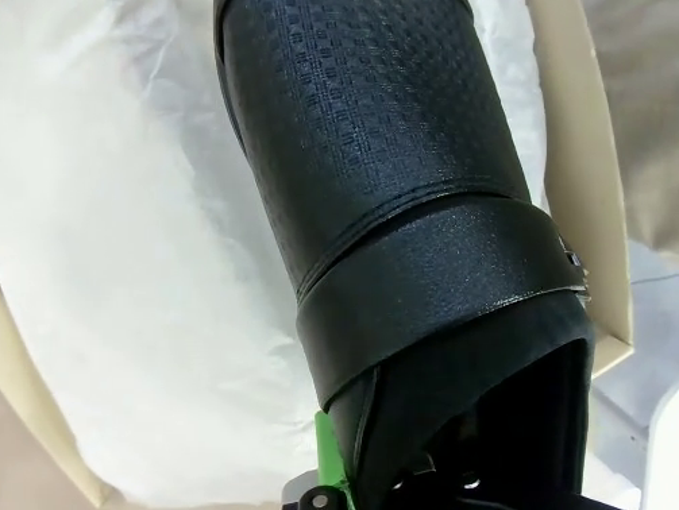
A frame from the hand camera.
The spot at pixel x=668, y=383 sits 0.53 meters from the camera.
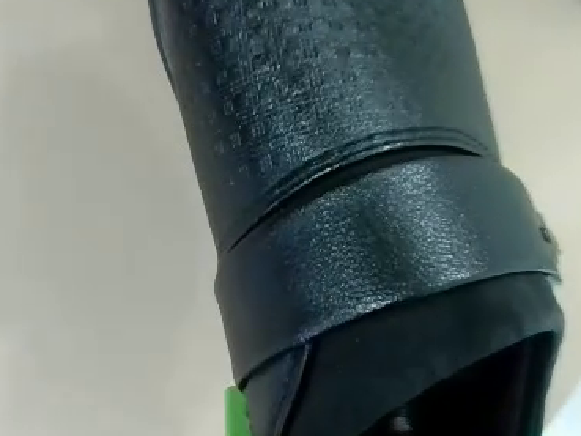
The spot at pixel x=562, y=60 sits 0.31 meters from the camera.
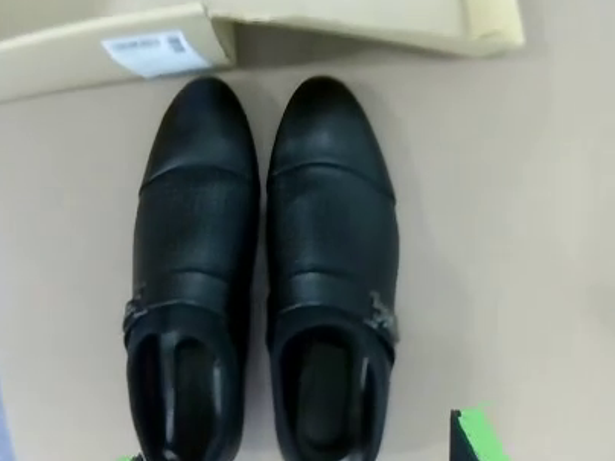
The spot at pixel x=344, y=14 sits 0.32 meters from the camera.
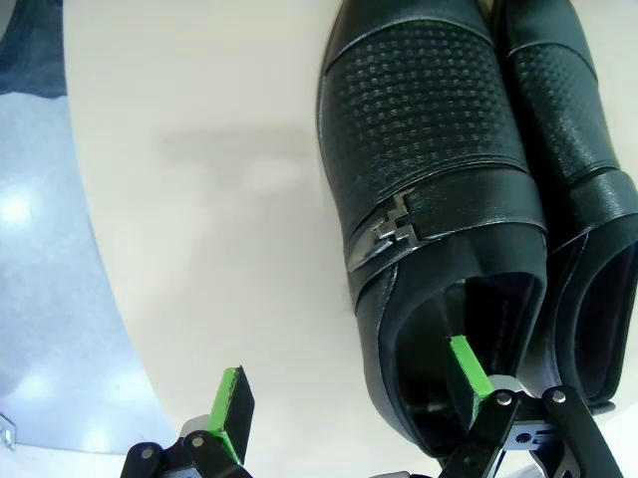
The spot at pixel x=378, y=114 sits 0.14 meters from the camera.
